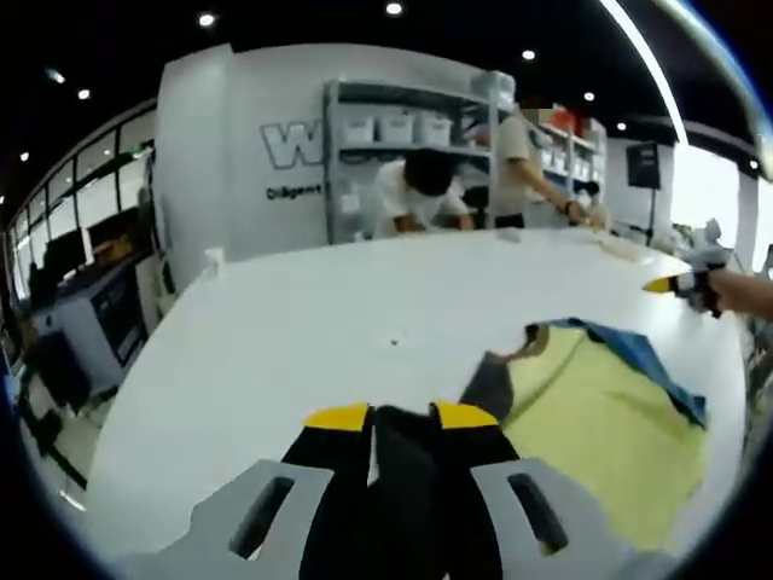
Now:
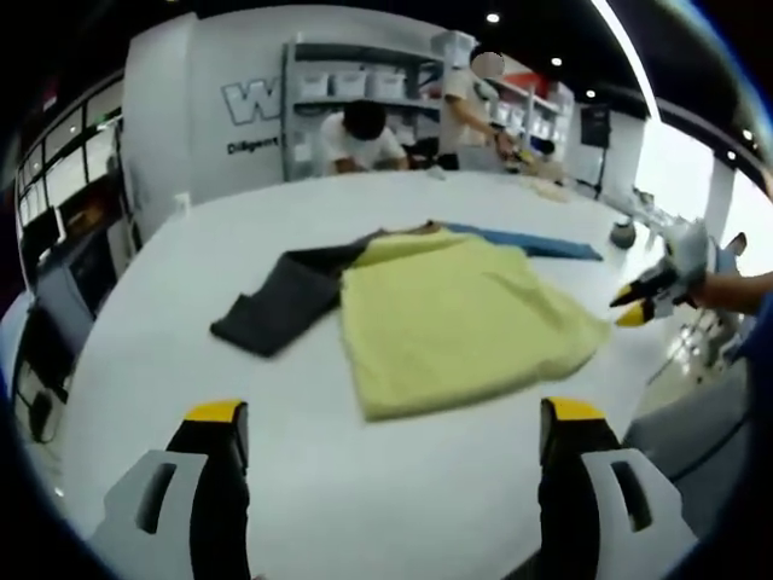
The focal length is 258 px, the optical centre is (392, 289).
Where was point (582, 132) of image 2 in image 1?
[629, 173]
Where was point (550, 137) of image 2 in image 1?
[590, 178]
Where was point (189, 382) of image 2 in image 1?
out of view
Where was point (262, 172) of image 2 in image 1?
[305, 221]
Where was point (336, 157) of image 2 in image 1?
[395, 214]
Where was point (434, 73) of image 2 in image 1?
[476, 117]
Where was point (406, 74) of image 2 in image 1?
[450, 119]
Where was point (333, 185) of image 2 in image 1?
[398, 249]
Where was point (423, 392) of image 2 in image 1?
out of view
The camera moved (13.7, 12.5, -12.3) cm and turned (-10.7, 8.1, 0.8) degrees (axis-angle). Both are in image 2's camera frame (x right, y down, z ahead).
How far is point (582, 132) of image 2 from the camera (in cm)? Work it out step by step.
Same point in image 1: (629, 173)
Lens distortion: too large to triangulate
Depth ≈ 147.0 cm
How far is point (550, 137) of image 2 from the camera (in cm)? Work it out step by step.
Same point in image 1: (590, 178)
Lens distortion: too large to triangulate
Depth ≈ 312.6 cm
